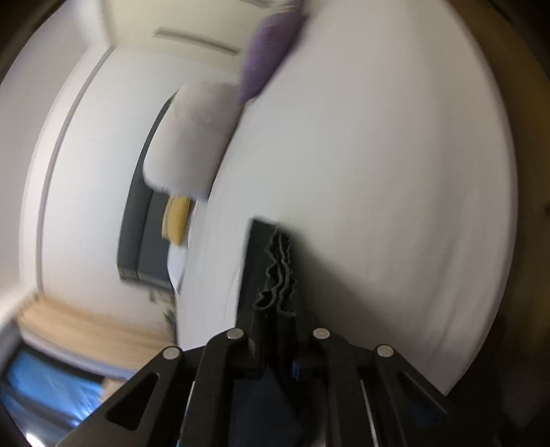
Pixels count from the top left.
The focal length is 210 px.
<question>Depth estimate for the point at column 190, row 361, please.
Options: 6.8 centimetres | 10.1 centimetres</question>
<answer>6.8 centimetres</answer>
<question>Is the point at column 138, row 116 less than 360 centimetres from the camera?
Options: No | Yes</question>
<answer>Yes</answer>
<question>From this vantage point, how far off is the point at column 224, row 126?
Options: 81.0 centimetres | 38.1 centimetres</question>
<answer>81.0 centimetres</answer>
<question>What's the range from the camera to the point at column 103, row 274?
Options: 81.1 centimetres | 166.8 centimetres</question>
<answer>166.8 centimetres</answer>
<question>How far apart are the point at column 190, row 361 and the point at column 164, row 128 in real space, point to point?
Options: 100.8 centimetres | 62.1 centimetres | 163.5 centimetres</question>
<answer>100.8 centimetres</answer>
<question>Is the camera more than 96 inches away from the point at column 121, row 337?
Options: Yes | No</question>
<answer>No</answer>
